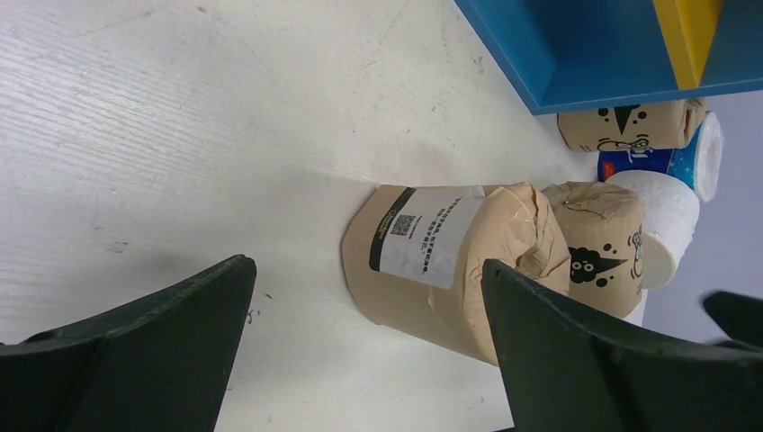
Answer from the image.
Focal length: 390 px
Q: If a tracker's offset is estimated x minus true x (rightward positive), and it put the estimate on the white roll near <668, 198> when the truth was the printed tan roll near <425, 234>, is the offset negative or positive?
A: Positive
Q: Suppose the left side of the image were blacked out. Would the white roll near <668, 198> be hidden?
A: No
Q: If someone denied that the white roll near <668, 198> is farther from the camera than the printed tan roll near <425, 234>, would they be right or wrong?
A: Wrong
Q: Would the printed tan roll near <425, 234> need a longer hook than the white roll near <668, 198> to pull it in to the camera?
A: No
